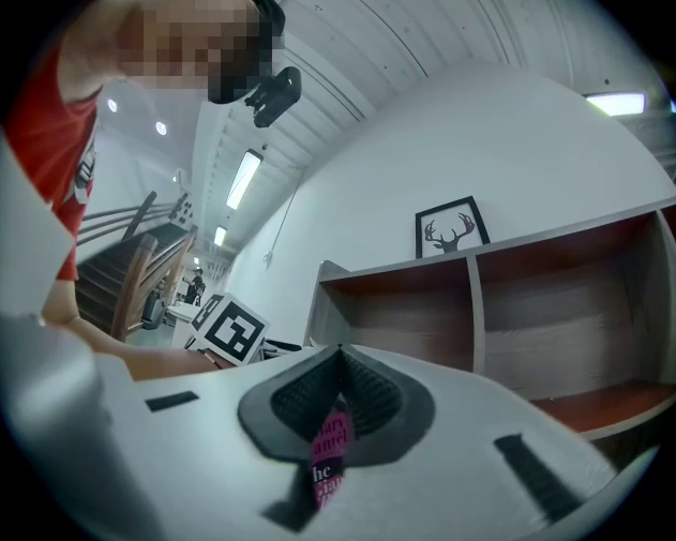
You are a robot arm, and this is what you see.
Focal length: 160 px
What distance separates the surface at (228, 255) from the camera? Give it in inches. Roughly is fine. Close to 170in.
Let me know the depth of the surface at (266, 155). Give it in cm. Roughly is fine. About 172cm.
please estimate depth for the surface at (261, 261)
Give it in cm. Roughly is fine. Estimated at 149cm.
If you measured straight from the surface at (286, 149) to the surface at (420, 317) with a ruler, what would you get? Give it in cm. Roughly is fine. Just about 219cm.
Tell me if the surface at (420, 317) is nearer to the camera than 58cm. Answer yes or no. yes
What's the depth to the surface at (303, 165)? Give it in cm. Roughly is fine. The surface at (303, 165) sits about 183cm away.
